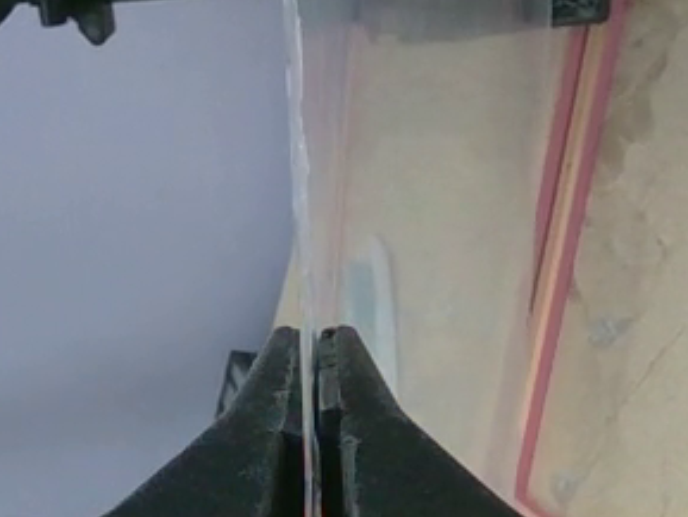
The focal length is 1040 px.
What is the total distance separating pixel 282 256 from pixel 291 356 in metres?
0.651

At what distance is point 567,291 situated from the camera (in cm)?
43.4

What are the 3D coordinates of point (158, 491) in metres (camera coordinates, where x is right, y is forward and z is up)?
(-0.016, 0.087, -0.020)

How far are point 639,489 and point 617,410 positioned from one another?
0.101 ft

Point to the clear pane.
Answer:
(422,198)

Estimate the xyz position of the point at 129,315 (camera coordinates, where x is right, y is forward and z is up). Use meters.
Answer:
(-0.158, 0.763, -0.042)

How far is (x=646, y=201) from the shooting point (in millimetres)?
392

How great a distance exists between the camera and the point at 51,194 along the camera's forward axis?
698mm

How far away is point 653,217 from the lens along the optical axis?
388 millimetres

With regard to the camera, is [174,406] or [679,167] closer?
[679,167]

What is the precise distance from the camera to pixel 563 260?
0.432m

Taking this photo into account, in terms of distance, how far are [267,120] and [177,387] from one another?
22.7 centimetres

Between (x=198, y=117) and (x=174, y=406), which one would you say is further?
(x=174, y=406)

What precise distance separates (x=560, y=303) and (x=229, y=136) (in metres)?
0.344

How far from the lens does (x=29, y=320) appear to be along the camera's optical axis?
2.426 feet

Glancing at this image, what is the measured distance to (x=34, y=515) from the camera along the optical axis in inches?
32.49

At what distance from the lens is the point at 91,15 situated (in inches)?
15.55
